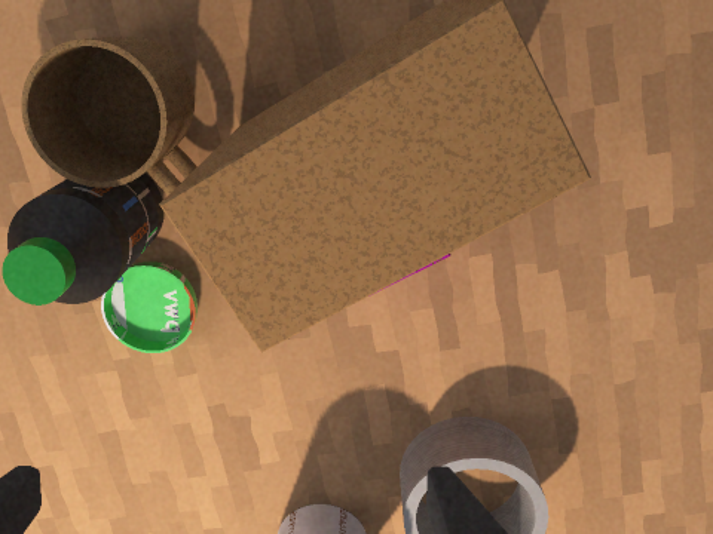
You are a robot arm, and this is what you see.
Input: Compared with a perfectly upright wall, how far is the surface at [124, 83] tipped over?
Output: 90°
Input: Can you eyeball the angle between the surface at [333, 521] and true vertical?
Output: 0°
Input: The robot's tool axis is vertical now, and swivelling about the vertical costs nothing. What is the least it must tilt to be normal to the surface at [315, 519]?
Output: 90°
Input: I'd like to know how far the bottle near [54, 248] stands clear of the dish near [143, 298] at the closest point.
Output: 0.2 inches
